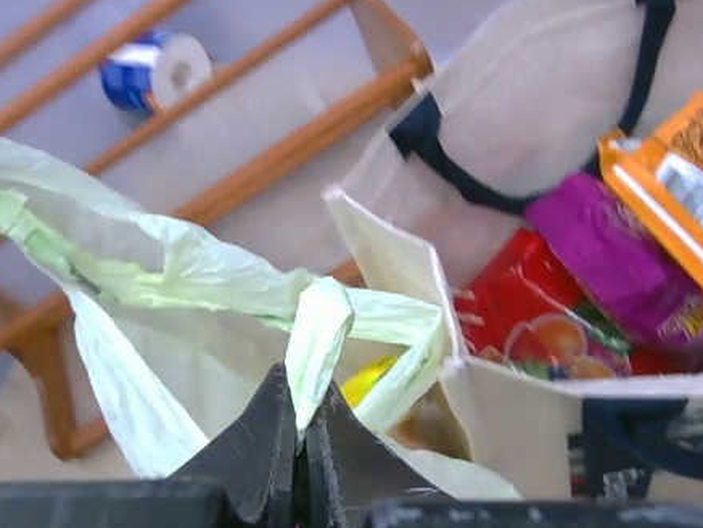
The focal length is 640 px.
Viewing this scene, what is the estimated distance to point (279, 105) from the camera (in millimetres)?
699

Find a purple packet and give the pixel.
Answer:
(616,272)

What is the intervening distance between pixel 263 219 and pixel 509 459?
0.432 metres

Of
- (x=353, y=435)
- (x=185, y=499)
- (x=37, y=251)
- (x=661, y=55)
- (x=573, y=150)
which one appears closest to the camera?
(x=185, y=499)

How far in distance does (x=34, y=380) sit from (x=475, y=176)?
19.65 inches

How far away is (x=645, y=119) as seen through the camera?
0.451m

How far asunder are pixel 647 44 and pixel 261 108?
0.403 metres

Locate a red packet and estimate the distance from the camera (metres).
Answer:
[533, 311], 0.451 metres

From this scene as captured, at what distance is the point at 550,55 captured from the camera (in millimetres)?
422

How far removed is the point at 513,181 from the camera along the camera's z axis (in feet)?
1.522

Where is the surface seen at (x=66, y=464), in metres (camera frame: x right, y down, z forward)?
(-0.296, 0.208, 0.627)

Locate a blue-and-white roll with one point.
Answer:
[153, 70]

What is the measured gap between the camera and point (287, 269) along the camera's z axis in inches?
25.78

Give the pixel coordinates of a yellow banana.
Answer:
(369,379)

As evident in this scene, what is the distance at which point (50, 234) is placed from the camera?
30.7 cm

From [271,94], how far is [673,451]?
21.30 inches

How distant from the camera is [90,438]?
0.606m

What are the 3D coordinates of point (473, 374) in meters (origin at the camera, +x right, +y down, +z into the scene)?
(0.052, 0.048, 0.274)

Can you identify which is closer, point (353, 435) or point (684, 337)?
point (353, 435)

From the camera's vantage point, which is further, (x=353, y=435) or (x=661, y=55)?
(x=661, y=55)

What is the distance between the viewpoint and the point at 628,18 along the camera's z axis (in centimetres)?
40.0
